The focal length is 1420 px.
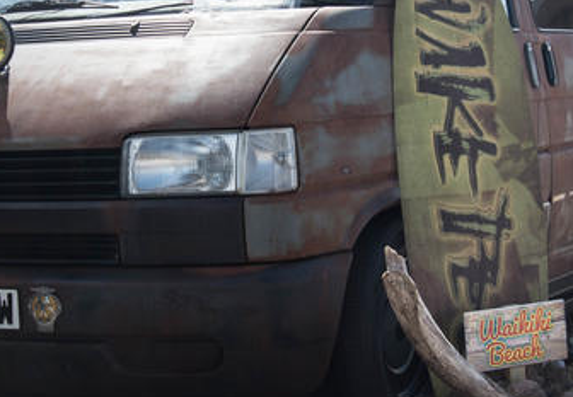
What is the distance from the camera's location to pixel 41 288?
4036mm

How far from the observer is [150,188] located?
3.98 meters

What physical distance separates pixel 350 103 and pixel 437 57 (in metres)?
0.43

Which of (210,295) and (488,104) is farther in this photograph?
(488,104)

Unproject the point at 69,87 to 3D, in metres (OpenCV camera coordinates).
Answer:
(-0.65, -0.33, 4.22)

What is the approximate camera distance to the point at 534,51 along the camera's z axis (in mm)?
5605

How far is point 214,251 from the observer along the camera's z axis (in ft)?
12.9

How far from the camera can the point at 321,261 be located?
13.4ft

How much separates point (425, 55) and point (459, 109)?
0.22 metres

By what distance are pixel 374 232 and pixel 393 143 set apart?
0.95ft

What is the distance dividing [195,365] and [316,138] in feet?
2.41

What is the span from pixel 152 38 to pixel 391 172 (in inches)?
33.6

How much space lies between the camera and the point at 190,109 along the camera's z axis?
13.1 feet

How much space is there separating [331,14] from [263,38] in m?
0.27

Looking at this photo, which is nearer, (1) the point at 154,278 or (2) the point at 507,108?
(1) the point at 154,278

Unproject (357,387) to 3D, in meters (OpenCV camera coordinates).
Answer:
(0.21, 0.56, 4.28)

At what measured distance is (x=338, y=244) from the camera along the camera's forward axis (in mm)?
4154

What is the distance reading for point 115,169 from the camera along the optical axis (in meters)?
4.02

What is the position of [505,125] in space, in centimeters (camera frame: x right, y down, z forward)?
(73, -25, 479)

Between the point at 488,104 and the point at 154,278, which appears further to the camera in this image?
the point at 488,104

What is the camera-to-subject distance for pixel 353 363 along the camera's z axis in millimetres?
4248
